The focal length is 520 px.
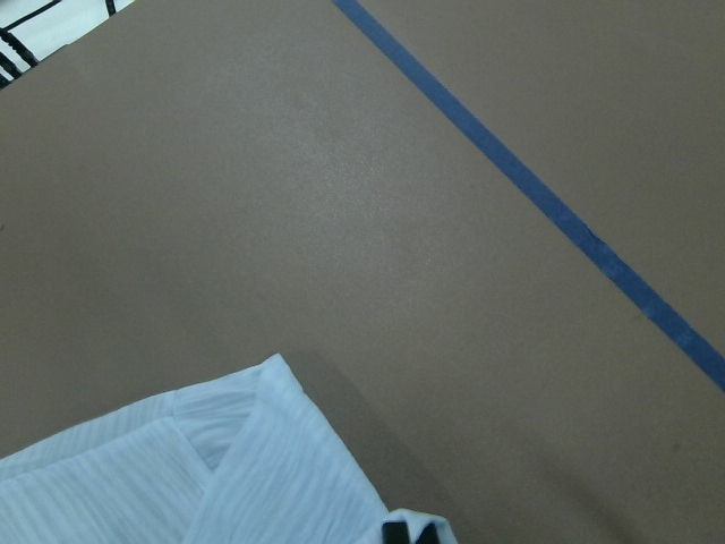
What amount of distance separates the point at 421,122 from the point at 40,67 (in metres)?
0.22

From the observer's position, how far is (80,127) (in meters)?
0.28

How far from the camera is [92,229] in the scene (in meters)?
0.26

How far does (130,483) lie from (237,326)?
77mm

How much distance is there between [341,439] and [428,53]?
19.5cm

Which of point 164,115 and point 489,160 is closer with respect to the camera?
point 489,160

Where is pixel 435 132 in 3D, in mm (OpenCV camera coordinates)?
(35, -68, 256)

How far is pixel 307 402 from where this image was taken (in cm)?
21.1

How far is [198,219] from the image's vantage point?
0.26 meters

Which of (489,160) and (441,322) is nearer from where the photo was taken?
(441,322)

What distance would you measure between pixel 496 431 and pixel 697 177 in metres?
0.14

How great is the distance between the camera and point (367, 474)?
20.9cm

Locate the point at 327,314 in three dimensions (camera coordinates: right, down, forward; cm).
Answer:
(-1.6, 2.0, 23.3)

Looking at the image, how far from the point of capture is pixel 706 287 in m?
0.22

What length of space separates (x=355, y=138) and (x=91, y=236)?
0.14 m

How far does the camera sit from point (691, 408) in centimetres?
20.3

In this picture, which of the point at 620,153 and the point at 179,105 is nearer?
the point at 620,153

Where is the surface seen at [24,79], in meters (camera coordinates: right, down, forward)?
(-0.195, -0.109, 0.300)

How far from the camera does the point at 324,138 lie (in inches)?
10.34

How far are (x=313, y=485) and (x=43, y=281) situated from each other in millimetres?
167

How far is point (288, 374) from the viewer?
216 millimetres

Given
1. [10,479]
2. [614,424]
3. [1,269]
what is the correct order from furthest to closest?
[1,269] > [10,479] > [614,424]

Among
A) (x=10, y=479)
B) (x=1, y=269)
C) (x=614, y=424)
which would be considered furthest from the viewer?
(x=1, y=269)
